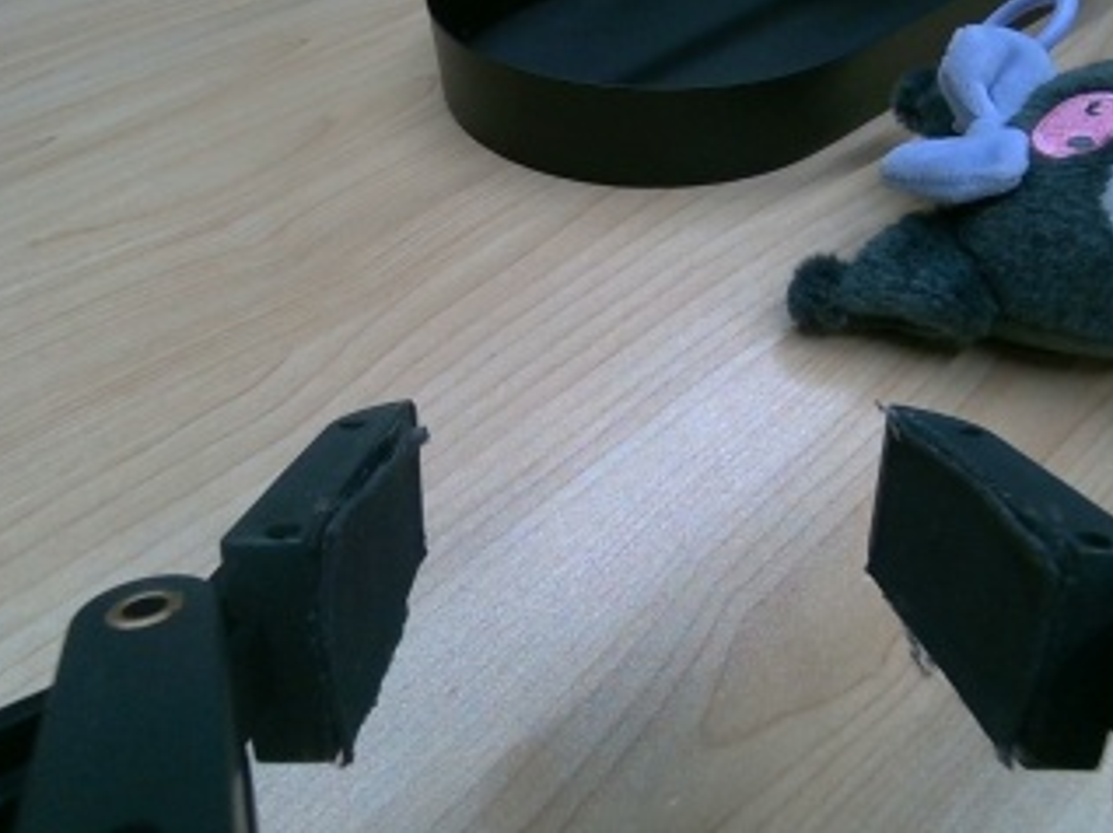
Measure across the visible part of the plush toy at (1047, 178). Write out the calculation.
Physical size ≈ 6.1 cm
Edge pixels: (1032, 345), (1058, 73)
Size in the image = sqrt((1058 - 1032)^2 + (345 - 73)^2) = 273 px
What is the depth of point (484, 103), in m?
0.228
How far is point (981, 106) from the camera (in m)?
0.167
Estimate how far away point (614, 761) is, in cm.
12.2
